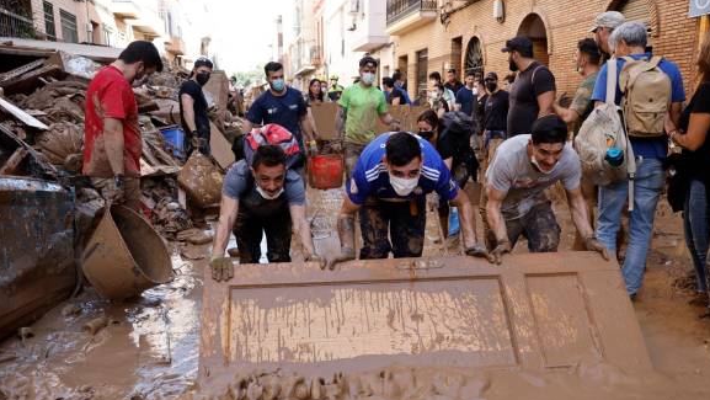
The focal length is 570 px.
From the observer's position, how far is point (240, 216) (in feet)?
12.0

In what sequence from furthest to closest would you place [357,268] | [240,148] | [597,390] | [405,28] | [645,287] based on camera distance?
[405,28] > [240,148] > [645,287] > [357,268] > [597,390]

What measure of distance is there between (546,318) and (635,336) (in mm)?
431

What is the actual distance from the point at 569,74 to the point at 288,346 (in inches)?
389

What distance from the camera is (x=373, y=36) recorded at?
26.7 m

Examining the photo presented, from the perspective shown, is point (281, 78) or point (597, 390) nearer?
point (597, 390)

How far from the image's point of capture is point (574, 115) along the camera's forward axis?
3.94m

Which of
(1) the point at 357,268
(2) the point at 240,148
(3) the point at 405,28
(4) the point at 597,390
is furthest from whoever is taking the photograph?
(3) the point at 405,28

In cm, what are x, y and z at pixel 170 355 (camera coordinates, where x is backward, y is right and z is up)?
(-326, -103, -87)

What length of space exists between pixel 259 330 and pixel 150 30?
2946 centimetres

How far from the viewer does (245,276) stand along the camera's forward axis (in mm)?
2836

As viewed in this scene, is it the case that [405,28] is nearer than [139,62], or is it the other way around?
[139,62]

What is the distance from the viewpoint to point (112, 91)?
4256mm

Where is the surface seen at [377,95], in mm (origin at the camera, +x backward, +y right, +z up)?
(-6563, 258, 1183)

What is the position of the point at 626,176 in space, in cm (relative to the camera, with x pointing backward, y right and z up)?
(-335, 163, 14)

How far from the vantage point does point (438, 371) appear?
2.54 m

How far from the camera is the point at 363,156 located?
3204 mm

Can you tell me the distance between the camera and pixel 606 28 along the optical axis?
13.0 feet

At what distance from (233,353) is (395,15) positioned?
20.6m

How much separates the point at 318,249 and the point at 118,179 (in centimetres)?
198

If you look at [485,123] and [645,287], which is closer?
[645,287]

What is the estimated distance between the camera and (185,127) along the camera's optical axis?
8.17 metres

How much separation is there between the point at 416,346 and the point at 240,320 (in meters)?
0.83
